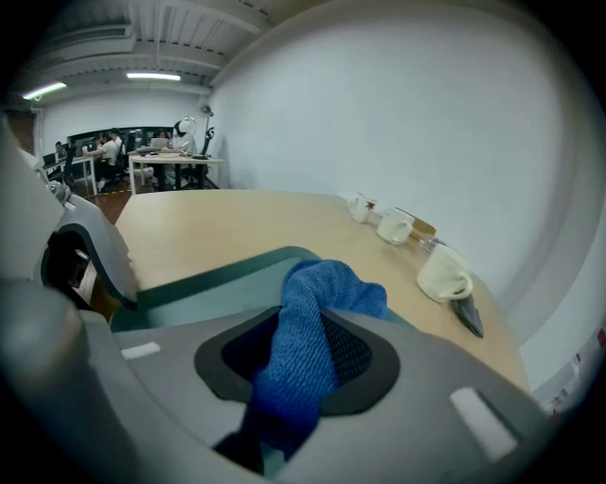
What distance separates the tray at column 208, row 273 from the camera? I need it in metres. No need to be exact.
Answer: The distance between the lens and the tray at column 208, row 273 is 0.13m.
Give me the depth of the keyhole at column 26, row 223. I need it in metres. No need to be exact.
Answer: The camera can't see the keyhole from here.
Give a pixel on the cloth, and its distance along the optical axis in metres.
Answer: column 327, row 293, 0.11m
